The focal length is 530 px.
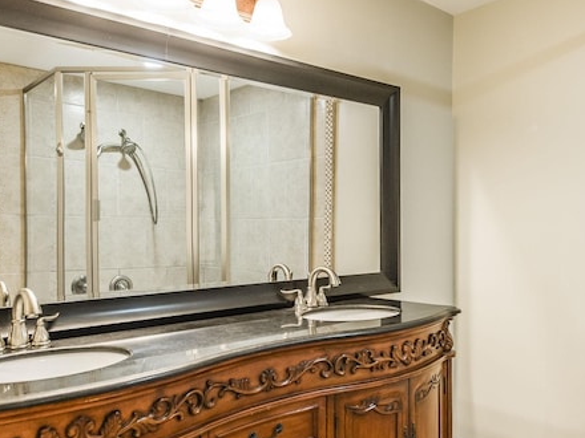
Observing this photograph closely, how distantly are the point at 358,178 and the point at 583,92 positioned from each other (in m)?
1.08

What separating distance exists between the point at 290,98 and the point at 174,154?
1.93 ft

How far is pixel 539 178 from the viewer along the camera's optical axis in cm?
252

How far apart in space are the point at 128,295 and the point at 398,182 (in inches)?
54.2

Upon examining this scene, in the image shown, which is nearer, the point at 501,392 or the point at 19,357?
the point at 19,357

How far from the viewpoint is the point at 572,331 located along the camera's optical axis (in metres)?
2.39

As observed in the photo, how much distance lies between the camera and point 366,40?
8.09ft

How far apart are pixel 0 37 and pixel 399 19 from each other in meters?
1.80

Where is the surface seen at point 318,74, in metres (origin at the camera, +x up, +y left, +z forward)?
(0.60, -0.11, 2.24)

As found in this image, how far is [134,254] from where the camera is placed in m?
1.74

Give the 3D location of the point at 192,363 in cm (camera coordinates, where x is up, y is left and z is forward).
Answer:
(-34, 23, 123)

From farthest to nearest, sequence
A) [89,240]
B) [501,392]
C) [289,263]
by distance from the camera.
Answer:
1. [501,392]
2. [289,263]
3. [89,240]

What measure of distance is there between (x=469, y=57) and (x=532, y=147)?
2.04 ft

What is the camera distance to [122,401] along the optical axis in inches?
43.5

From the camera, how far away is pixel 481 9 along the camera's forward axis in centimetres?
277

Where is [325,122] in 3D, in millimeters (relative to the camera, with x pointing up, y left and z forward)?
(416, -142, 2300)

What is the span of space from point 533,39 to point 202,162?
1755 mm

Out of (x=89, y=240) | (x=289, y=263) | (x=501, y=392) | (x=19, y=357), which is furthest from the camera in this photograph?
(x=501, y=392)

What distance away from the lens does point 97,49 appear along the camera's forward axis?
1.68 metres

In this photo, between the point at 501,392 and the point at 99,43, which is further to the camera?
the point at 501,392

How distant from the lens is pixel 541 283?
2495 mm

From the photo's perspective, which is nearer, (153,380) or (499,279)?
(153,380)

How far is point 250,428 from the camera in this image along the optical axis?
140 cm
